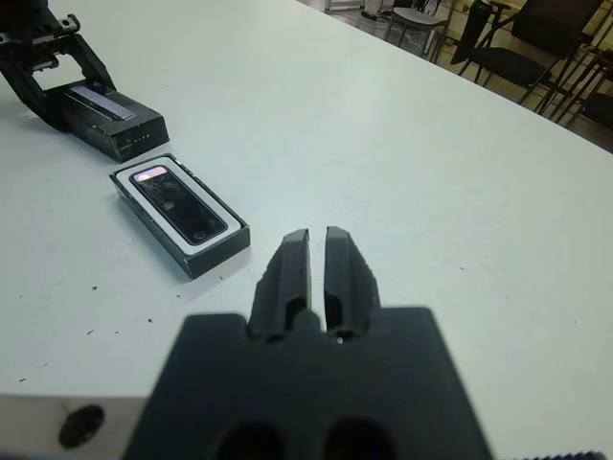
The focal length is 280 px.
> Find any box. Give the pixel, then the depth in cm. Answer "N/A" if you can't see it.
[206, 253], 18.6 cm
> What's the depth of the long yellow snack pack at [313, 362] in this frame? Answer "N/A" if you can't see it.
N/A
